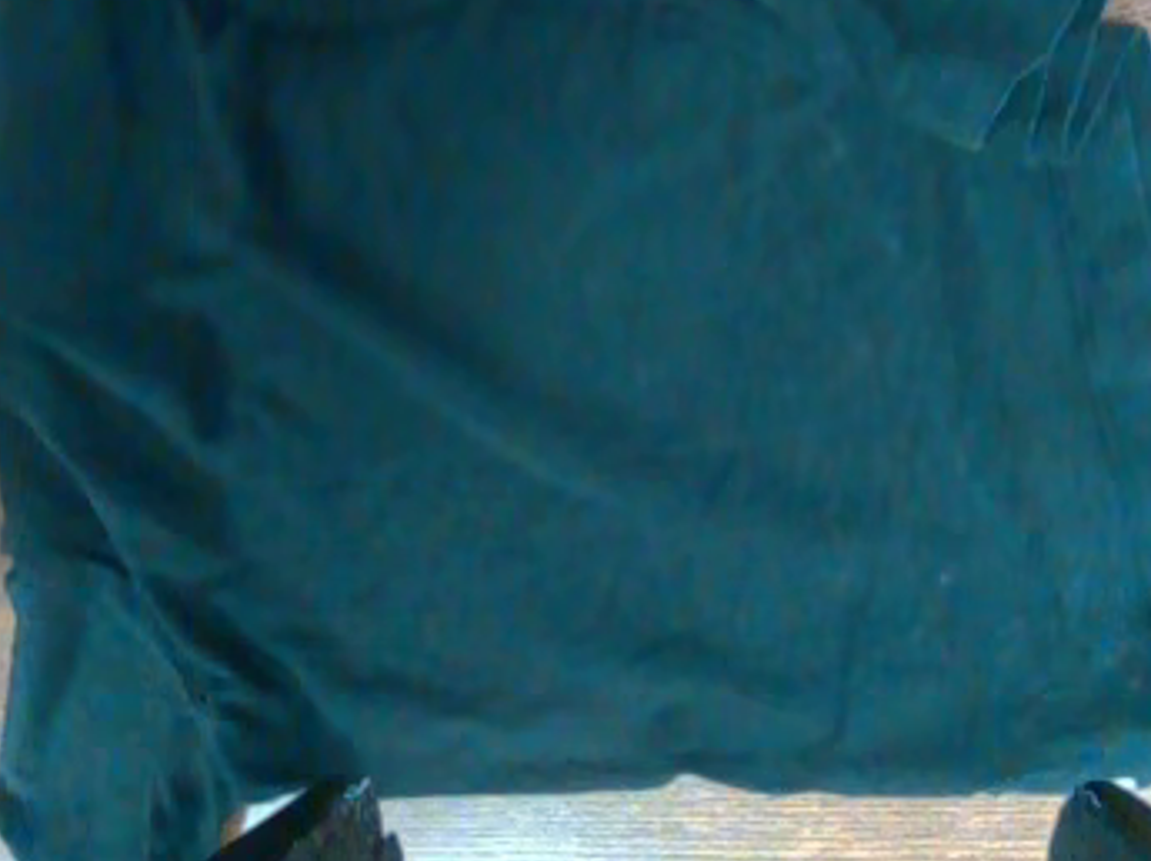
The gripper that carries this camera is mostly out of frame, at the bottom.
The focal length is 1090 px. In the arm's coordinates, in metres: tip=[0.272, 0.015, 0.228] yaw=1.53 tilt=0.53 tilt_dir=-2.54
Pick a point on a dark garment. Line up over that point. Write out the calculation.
Dark garment: pixel (618, 418)
Going straight down, the gripper lands at: (987, 549)
Gap right in the image ~ -0.118 m
Gap up in the image ~ 0.038 m
Image right, in the arm's axes = (cos(yaw), sin(yaw)) = (cos(1.53), sin(1.53)) = (0.041, 0.999)
Image up, in the arm's axes = (-sin(yaw), cos(yaw)) = (-0.999, 0.041)
Move = gap right * image right + gap up * image up = -0.118 * (0.041, 0.999) + 0.038 * (-0.999, 0.041) = (-0.043, -0.116) m
Target = tip + move = (0.272, 0.015) + (-0.043, -0.116) = (0.229, -0.101) m
Length of the move = sqrt((-0.043)**2 + (-0.116)**2) = 0.124 m
Lined up before moving (within 0.02 m)? 0.124 >= 0.02, so no
